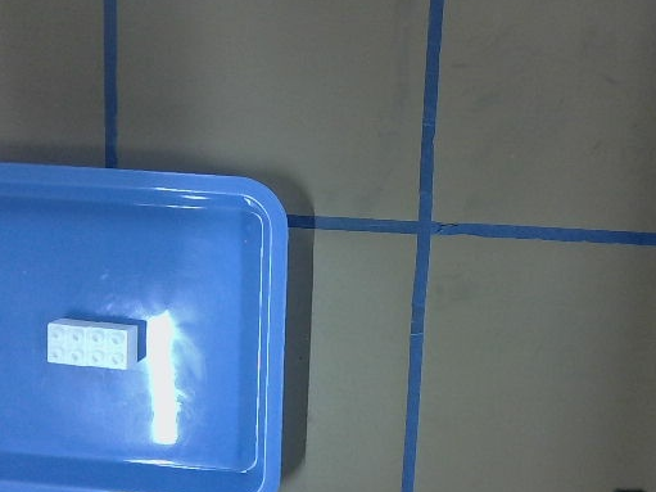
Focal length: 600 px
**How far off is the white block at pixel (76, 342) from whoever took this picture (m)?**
0.468 m

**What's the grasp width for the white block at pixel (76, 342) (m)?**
0.034 m

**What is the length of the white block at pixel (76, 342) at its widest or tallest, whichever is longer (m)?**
0.068 m

